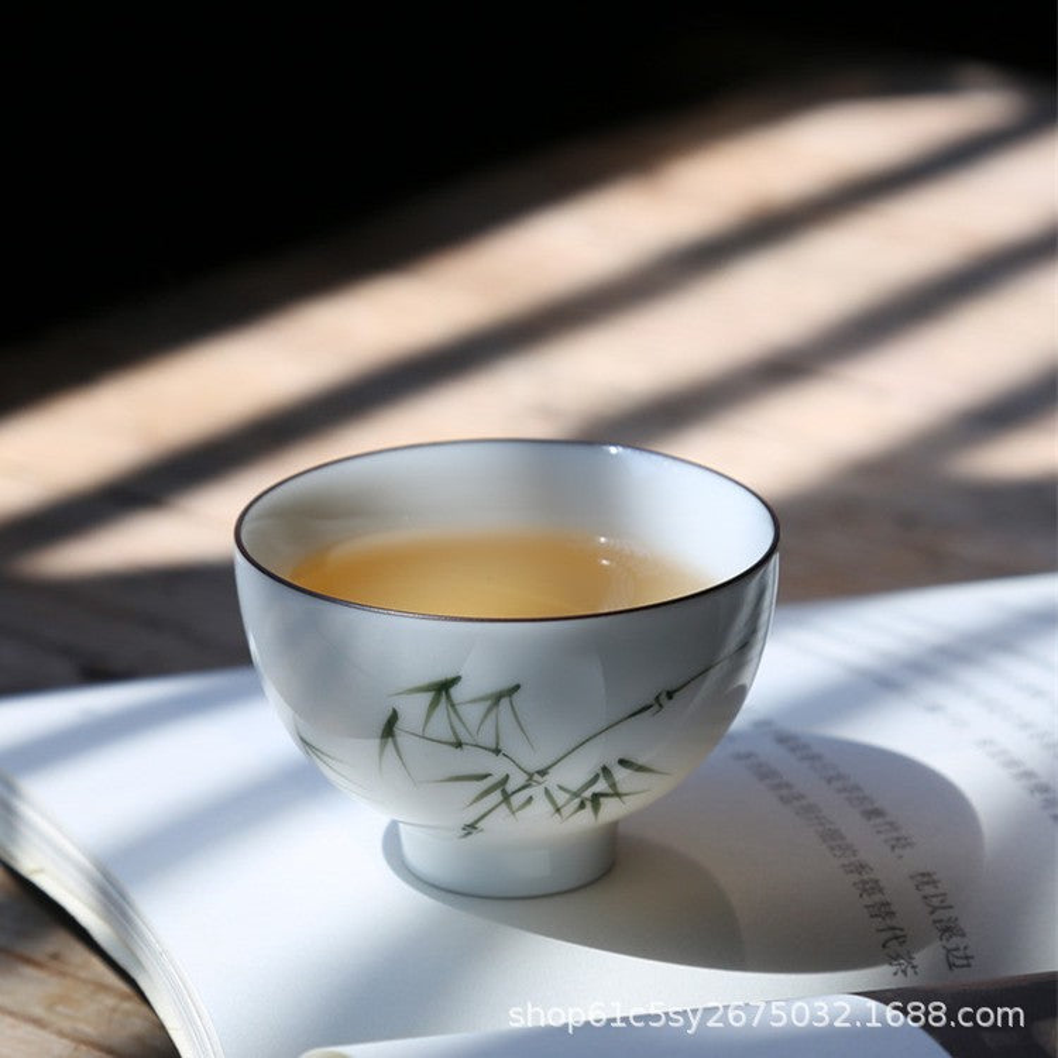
How much does the amber tea liquid measure along its longest side?
Judging from the image, the amber tea liquid is about 6.1 cm long.

Width across the white ceramic teacup at (511, 690), please.
The estimated width of the white ceramic teacup at (511, 690) is 6.8 cm.

The cup foot, length end to end?
The overall length of the cup foot works out to 2.9 cm.

Can u tell how long the dark brown rim line is
In the real world, the longest dimension of the dark brown rim line is about 7.4 cm.

